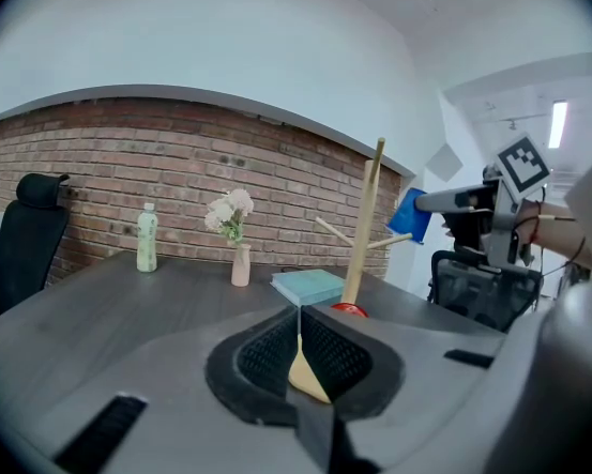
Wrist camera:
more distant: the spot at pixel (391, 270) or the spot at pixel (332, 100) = spot at pixel (391, 270)
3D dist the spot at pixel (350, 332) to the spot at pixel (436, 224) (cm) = 133.3
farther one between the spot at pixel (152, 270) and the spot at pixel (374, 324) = spot at pixel (152, 270)
